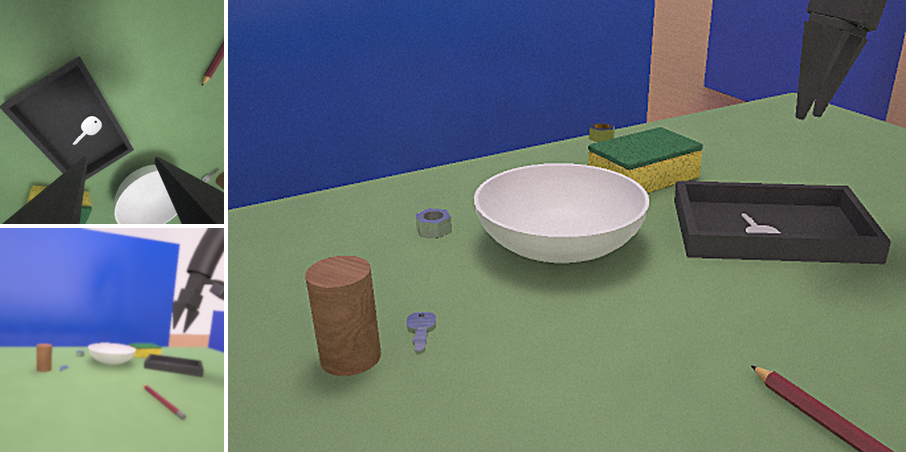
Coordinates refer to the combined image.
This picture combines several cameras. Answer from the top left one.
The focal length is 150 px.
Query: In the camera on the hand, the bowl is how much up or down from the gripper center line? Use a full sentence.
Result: Aligning the fingers with the bowl, as seen in the wrist camera, takes a vertical move of 173 millimeters down.
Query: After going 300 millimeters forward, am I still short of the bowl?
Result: No.
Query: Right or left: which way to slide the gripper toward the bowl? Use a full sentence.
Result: Relative to the end effector, the bowl falls on the right.
